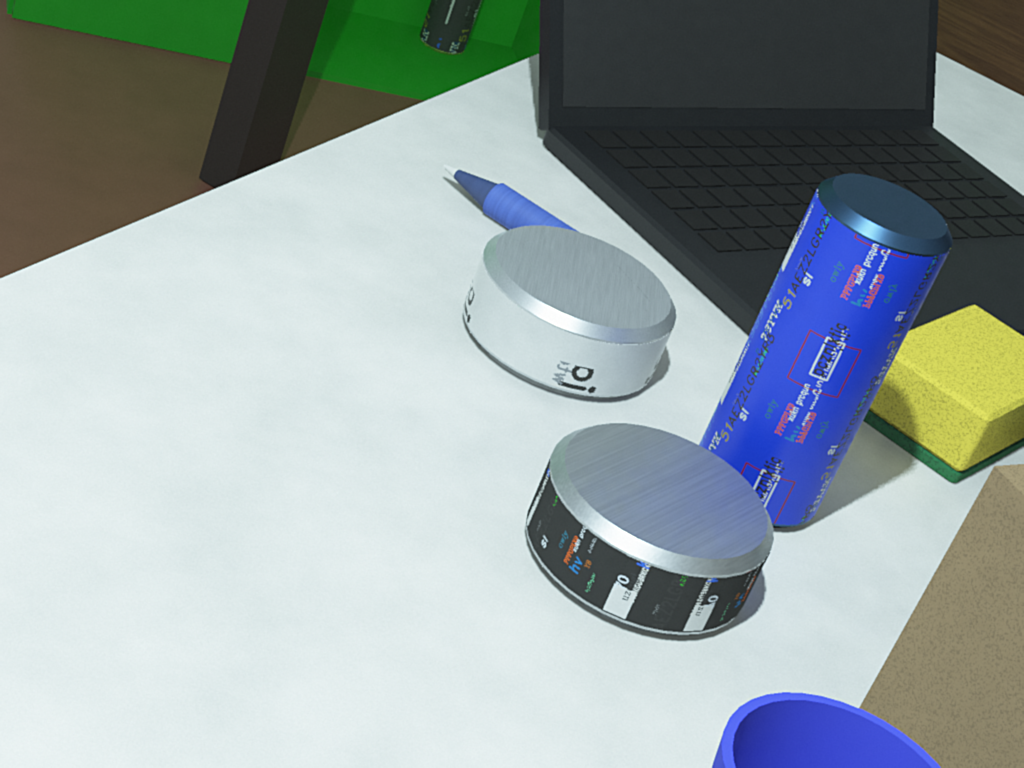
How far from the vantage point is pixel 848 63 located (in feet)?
3.73

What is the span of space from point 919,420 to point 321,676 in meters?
0.34

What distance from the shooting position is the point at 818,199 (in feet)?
2.38

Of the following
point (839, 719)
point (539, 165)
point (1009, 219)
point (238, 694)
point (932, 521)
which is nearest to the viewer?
point (839, 719)

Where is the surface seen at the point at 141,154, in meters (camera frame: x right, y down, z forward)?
(-0.418, -0.259, 2.256)

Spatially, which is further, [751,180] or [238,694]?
[751,180]

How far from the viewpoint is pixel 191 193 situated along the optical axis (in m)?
2.22

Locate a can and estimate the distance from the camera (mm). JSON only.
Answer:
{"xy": [569, 312], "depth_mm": 796}

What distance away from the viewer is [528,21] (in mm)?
2818

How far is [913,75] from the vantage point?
117.4cm

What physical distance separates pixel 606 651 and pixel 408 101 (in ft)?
6.56

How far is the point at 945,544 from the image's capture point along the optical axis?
2.666 ft

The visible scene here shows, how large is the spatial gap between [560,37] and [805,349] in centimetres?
32.1

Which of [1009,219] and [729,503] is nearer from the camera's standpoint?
[729,503]

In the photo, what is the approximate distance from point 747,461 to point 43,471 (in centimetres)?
26.5

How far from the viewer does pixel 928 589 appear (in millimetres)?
643

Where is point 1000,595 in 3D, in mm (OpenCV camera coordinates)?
(151, 65, 618)

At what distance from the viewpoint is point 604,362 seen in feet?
2.63
